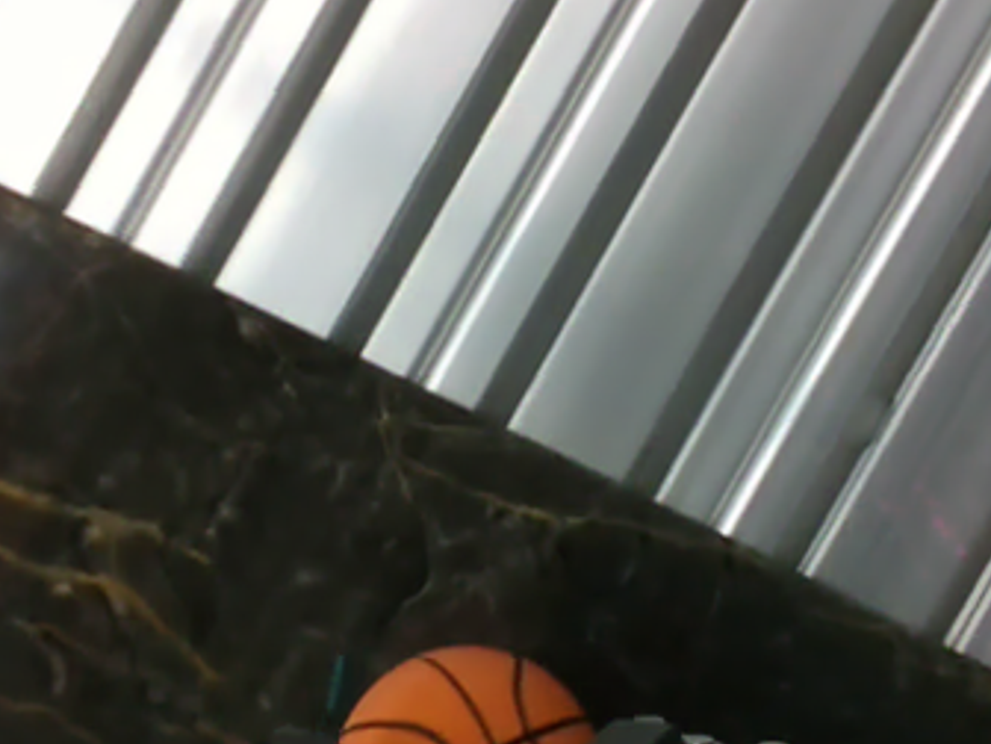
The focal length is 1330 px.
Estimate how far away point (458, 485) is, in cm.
32.3
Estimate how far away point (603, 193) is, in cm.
32.3
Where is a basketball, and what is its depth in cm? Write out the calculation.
Pixel: (464, 721)
Edges: (345, 726), (581, 716)
Span in pixels = sqrt((581 - 345)^2 + (726 - 716)^2) = 236 px
True span: about 5.0 cm
Depth = focal length * true span / span in pixels = 1330 * 5.0 / 236 = 28.2 cm
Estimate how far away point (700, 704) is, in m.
0.322
